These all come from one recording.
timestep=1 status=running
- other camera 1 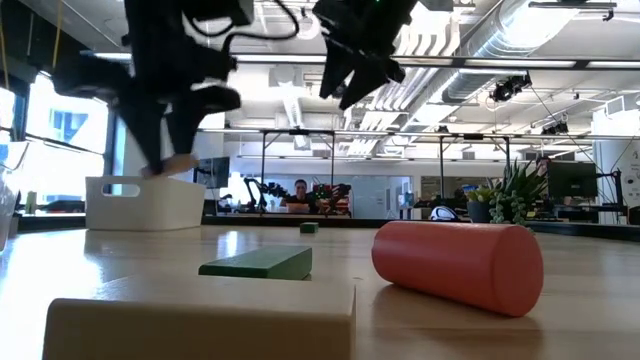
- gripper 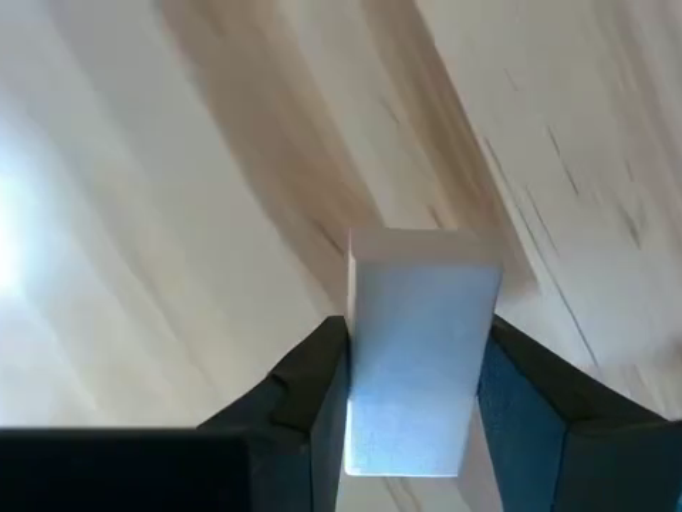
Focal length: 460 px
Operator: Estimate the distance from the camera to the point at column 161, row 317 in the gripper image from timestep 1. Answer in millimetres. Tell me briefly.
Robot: It's 220 mm away.
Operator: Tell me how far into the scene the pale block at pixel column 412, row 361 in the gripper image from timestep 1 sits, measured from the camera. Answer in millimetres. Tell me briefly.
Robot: I'd say 96 mm.
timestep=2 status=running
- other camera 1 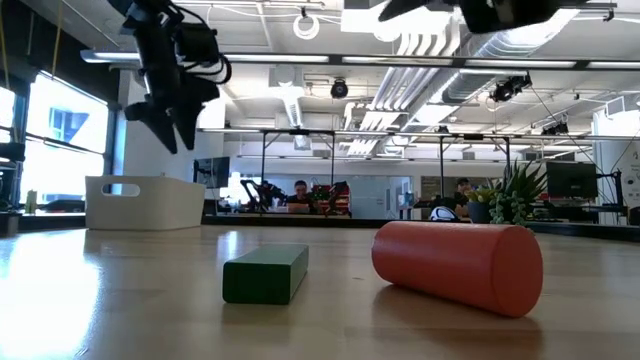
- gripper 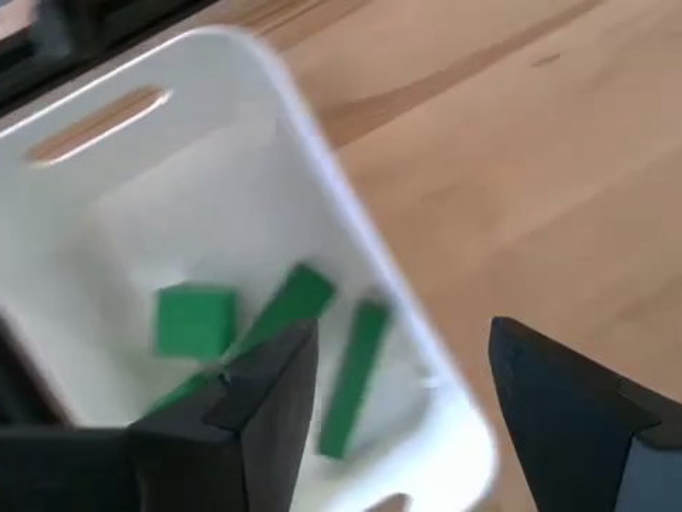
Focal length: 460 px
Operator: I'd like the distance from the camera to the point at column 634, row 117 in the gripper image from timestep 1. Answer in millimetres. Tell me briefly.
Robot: I'd say 149 mm.
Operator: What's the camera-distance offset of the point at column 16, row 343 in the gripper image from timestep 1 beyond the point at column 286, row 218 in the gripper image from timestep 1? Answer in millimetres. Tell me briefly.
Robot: 56 mm farther.
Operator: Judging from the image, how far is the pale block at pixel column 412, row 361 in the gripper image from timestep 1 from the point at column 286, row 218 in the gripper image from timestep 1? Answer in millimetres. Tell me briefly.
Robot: I get 109 mm.
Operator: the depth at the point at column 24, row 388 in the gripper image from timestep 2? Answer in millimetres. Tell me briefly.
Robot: 229 mm, roughly.
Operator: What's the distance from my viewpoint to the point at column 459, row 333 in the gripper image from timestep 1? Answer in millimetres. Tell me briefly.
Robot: Depth: 93 mm.
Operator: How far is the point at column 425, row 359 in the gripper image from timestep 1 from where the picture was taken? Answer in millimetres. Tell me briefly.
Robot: Estimated at 96 mm.
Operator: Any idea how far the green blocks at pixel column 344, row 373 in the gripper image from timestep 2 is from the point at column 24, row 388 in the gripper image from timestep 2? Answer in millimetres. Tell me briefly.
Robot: About 154 mm.
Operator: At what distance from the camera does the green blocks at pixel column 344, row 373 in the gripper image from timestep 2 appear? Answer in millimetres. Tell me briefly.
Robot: Maybe 233 mm.
